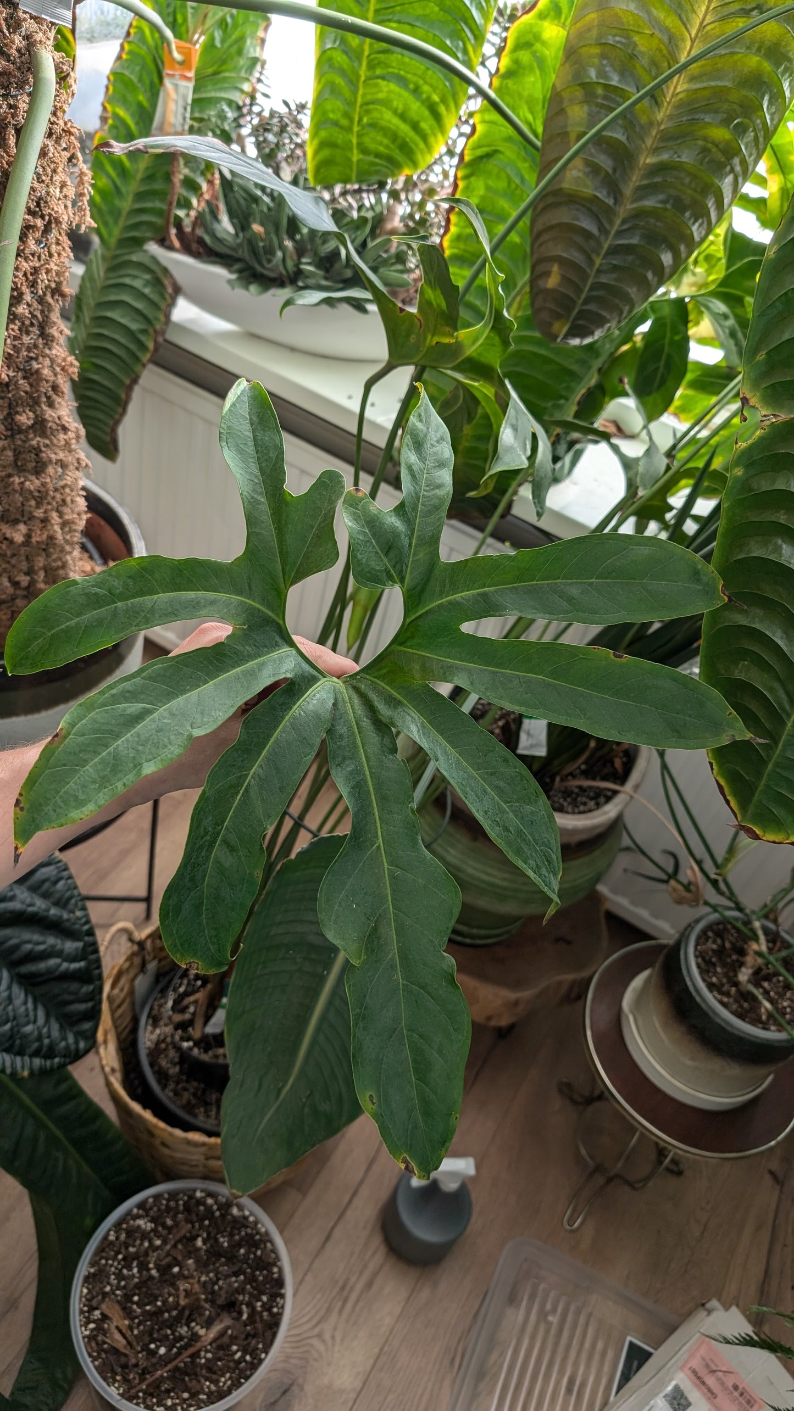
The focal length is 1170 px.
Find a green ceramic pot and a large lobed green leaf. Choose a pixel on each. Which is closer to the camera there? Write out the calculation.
Green ceramic pot: pixel (505, 879), depth ≈ 115.5 cm
Large lobed green leaf: pixel (357, 727), depth ≈ 69.2 cm
Comparison: 69.2 < 115.5
Closer to the camera: large lobed green leaf
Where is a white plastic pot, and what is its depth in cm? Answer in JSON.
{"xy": [267, 316], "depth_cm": 142.4}
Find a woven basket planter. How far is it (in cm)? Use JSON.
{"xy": [119, 1040], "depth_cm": 115.9}
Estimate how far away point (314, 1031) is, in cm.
86.6
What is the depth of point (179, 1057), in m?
1.14
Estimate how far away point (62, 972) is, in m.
0.95
